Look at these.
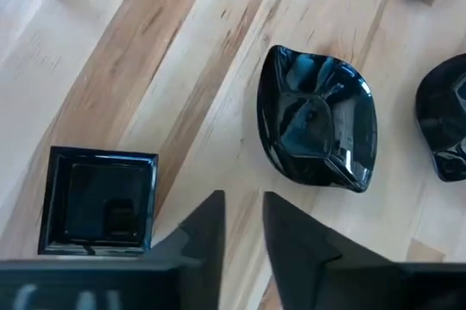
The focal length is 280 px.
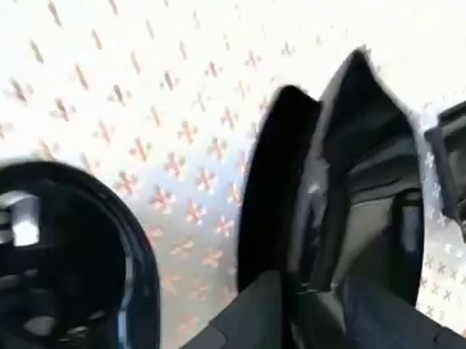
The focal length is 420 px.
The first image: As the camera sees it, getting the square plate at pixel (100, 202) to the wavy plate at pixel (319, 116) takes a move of 14 cm right, 6 cm up and 2 cm forward.
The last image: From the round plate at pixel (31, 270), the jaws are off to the right as seen in the photo.
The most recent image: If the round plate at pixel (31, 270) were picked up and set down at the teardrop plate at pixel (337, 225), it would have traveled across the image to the right.
